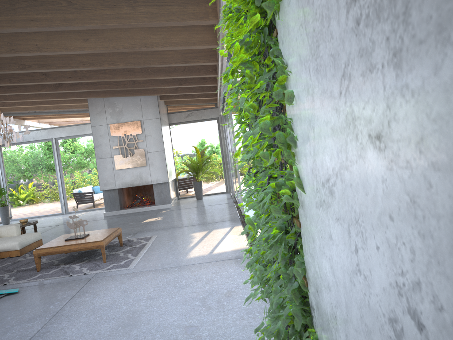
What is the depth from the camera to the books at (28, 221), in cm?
865.6
